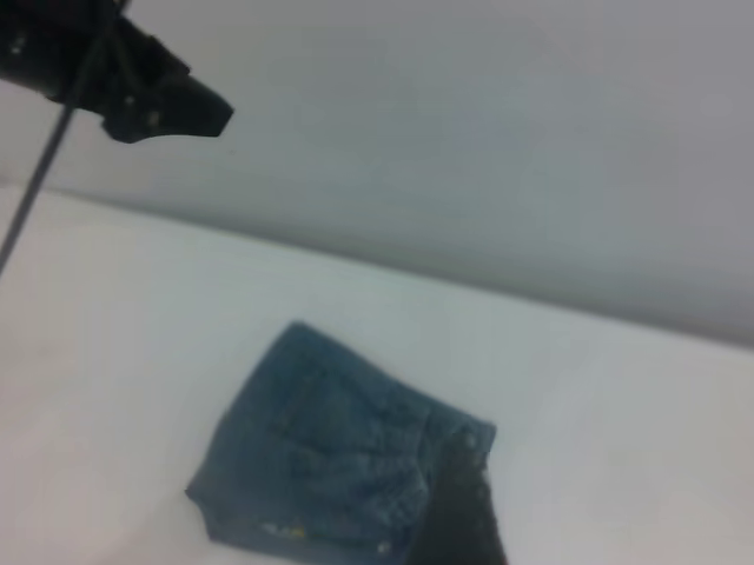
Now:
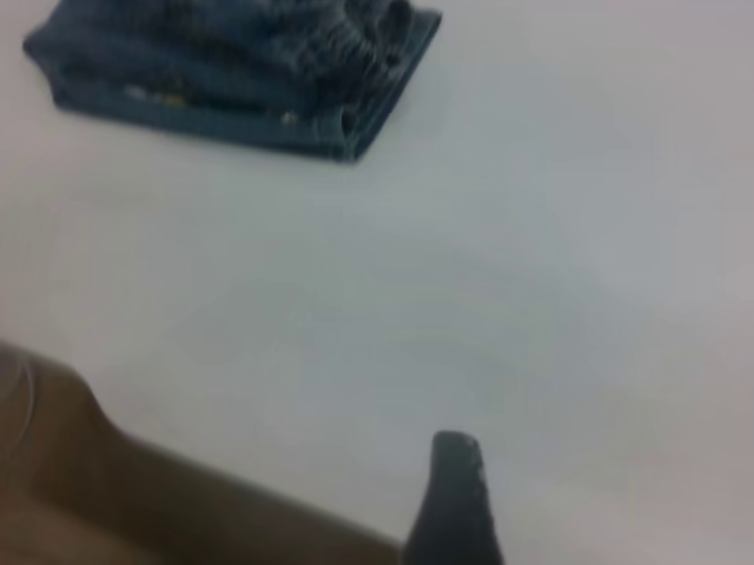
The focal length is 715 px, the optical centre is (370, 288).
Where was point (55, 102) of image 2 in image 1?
[209, 537]
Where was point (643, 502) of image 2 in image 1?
out of view
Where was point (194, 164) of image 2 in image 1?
out of view
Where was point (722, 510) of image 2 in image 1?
out of view
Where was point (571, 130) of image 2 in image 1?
[611, 544]
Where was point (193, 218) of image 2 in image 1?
out of view
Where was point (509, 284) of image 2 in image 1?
out of view
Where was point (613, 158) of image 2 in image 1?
out of view
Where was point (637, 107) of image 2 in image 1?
[664, 519]
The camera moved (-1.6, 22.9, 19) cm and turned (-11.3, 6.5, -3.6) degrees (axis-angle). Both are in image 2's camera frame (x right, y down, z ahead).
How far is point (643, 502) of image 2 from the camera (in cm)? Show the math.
Same point in image 1: out of view, so can't triangulate
Depth ≈ 40.4 cm
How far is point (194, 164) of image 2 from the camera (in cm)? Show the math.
Same point in image 1: out of view, so can't triangulate
Depth ≈ 52.4 cm
